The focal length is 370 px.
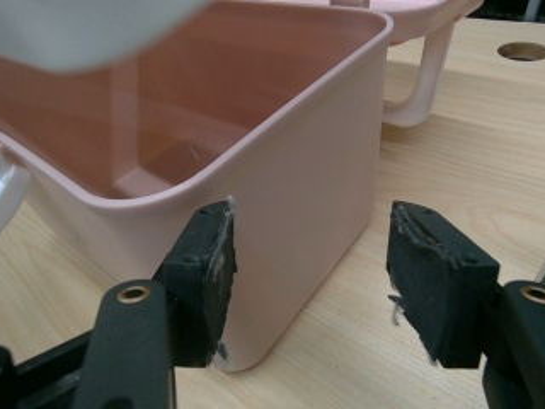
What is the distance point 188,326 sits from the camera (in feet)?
0.235

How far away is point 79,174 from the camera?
29.2cm

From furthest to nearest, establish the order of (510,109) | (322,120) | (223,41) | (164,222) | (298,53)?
1. (510,109)
2. (223,41)
3. (298,53)
4. (322,120)
5. (164,222)

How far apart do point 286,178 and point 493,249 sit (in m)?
0.160

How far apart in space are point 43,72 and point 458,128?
1.046ft

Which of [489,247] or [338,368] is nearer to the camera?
[338,368]

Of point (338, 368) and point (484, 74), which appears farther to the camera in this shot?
point (484, 74)

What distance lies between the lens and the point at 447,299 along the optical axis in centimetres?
7.2

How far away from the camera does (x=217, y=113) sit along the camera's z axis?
31.4 centimetres

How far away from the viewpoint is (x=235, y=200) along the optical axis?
10.1 cm

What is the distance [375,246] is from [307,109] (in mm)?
140

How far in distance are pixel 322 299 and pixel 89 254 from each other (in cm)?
15.0

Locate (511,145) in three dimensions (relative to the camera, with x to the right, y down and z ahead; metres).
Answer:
(0.187, -0.046, 0.284)

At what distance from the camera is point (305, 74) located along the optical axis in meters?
0.225

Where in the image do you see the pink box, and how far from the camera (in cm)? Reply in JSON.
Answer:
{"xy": [285, 171], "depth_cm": 12.5}

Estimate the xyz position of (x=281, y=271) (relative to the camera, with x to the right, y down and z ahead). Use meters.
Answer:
(0.004, 0.031, 0.169)

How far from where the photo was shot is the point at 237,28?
0.239m

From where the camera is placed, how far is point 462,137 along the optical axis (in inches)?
11.79
